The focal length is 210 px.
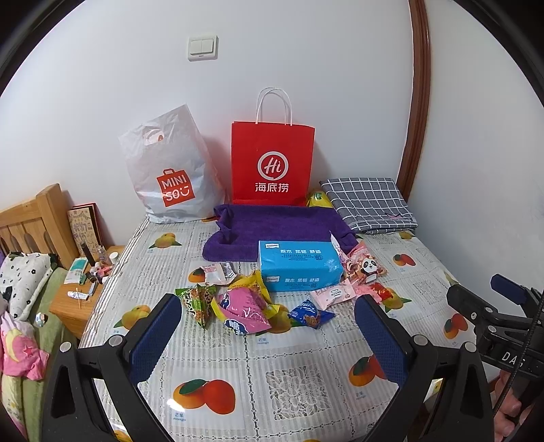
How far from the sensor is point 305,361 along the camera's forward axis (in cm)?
26.4

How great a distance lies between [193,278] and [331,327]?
274 mm

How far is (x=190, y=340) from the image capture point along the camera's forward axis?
27.7 cm

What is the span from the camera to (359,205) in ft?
2.10

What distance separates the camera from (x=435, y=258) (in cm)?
48.5

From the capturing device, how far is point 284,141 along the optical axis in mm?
517

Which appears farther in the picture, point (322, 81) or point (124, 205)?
point (124, 205)

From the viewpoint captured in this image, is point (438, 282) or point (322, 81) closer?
point (438, 282)

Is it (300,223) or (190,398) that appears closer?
(190,398)

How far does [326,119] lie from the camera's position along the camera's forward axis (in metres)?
0.59

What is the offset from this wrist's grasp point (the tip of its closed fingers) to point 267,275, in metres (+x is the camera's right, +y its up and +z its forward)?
(0.000, -0.034, 0.230)

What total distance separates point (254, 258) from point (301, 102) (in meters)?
0.50

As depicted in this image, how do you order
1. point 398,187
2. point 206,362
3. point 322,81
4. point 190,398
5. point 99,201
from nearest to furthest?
point 190,398, point 206,362, point 322,81, point 99,201, point 398,187

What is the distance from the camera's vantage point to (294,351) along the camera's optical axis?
0.28 meters

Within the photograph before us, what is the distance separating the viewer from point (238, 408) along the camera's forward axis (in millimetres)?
197

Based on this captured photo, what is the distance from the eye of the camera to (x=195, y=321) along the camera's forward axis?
12.31 inches

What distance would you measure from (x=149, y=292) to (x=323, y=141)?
663 mm

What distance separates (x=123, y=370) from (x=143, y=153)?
20.55 inches

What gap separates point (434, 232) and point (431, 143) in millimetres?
346

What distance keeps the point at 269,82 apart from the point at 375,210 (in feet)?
1.76

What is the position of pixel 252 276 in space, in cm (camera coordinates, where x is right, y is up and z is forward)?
(-2.4, -6.6, 33.5)

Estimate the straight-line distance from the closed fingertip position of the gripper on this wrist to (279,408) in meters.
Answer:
0.20

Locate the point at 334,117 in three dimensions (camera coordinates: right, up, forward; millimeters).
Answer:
(221, 395, 591)

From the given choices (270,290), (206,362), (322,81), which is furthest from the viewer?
(322,81)

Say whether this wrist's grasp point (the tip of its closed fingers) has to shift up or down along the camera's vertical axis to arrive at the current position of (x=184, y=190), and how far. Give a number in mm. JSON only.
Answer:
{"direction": "up", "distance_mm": 156}

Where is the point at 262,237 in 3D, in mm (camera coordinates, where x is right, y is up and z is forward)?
(-12, -4, 527)

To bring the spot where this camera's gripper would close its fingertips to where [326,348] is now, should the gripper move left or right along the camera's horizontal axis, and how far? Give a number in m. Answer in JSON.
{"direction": "right", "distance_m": 0.090}
